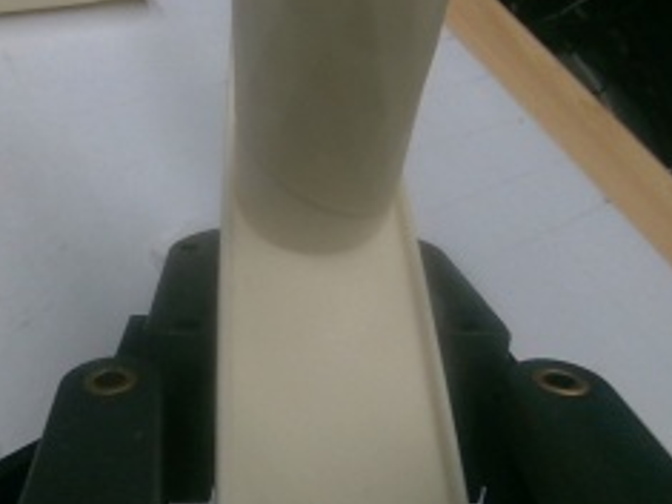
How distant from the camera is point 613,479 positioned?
0.199 ft

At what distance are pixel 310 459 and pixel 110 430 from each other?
2.3 centimetres

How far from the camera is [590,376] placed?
7.7cm

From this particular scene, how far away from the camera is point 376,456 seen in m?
0.07

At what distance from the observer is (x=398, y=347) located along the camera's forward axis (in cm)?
8.2

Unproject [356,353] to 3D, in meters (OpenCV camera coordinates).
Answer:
(0.002, 0.013, 0.081)

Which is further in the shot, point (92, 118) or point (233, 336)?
point (92, 118)

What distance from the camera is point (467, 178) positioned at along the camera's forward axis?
28.9cm

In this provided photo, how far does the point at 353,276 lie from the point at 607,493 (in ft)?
0.14

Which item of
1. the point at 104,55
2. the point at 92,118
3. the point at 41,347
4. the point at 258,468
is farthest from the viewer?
the point at 104,55

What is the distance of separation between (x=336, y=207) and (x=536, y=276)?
0.20m

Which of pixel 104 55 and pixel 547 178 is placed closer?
pixel 104 55

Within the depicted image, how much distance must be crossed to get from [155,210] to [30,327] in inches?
2.42

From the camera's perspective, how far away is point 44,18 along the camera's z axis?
24.5 centimetres

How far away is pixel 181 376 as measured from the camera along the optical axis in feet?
0.25

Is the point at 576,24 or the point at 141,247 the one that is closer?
the point at 141,247

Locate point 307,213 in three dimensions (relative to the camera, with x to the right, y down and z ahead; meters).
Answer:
(-0.004, -0.006, 0.091)

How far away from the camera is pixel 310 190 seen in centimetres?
8.9

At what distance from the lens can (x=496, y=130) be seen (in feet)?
1.05

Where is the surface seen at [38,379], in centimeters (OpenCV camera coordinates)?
(-8.4, 3.6, 16.5)

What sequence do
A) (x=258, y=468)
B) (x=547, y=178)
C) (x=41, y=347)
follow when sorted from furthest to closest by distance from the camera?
1. (x=547, y=178)
2. (x=41, y=347)
3. (x=258, y=468)

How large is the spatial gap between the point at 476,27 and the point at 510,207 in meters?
0.16

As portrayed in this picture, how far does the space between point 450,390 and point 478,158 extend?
0.767ft
